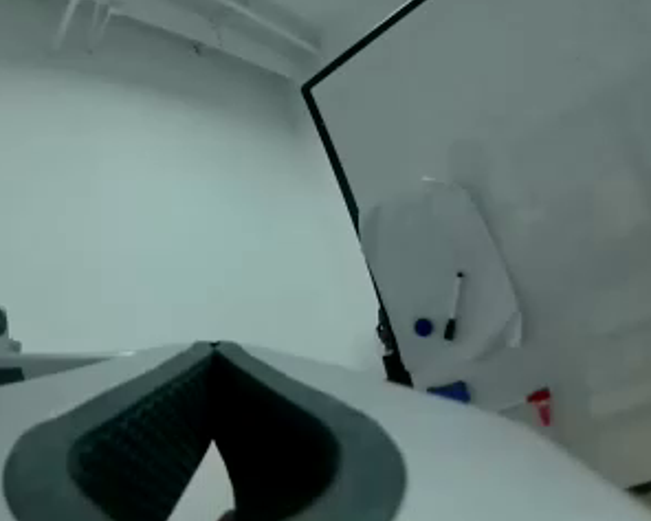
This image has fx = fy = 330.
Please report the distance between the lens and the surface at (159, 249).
1662mm
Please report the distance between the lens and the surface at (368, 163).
634mm
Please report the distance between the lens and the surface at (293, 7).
2391mm
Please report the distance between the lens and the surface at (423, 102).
565mm
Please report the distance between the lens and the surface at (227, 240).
2072mm
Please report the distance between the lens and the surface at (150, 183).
1697mm
